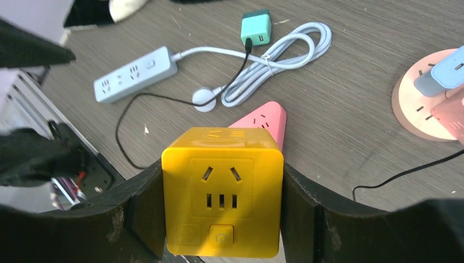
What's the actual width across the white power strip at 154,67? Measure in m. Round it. It's about 0.05 meters across.
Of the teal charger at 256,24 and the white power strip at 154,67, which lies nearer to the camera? The teal charger, by the look of it.
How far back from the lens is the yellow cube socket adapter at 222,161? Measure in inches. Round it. It's 4 inches away.
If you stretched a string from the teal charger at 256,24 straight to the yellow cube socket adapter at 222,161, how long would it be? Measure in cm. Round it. It comes to 28 centimeters.
